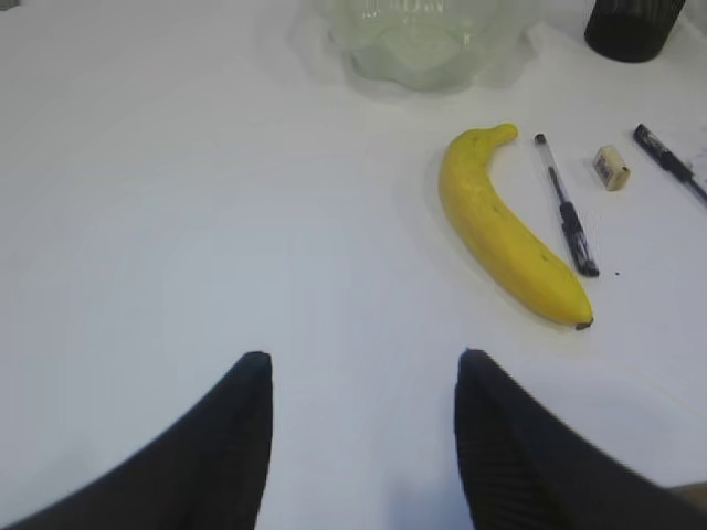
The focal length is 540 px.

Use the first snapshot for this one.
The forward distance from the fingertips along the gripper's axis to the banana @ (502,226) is 264 millimeters.
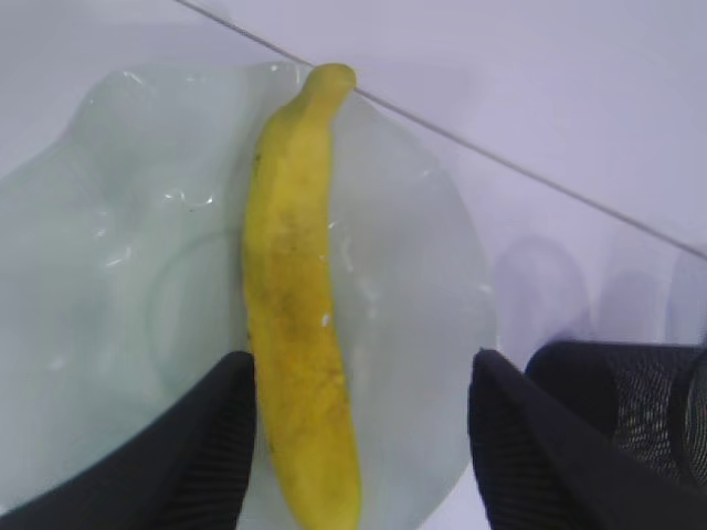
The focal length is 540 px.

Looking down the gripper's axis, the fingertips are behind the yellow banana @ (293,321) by 114 millimeters.
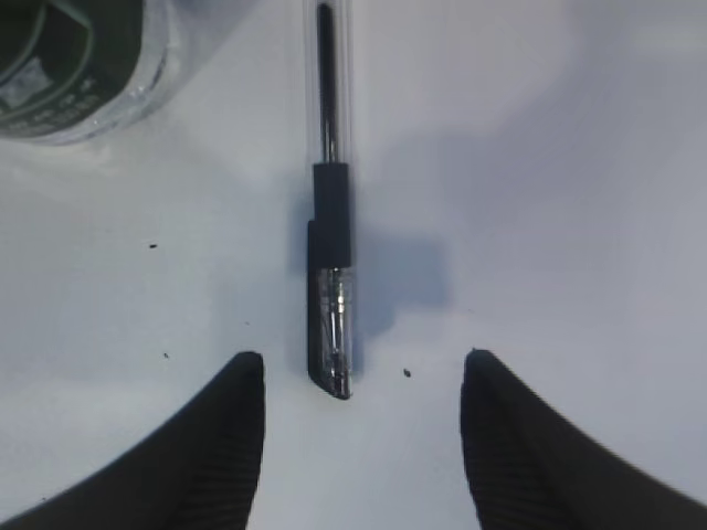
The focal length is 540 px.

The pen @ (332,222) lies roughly 51 millimeters from the fingertips.
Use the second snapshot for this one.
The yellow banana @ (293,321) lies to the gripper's left.
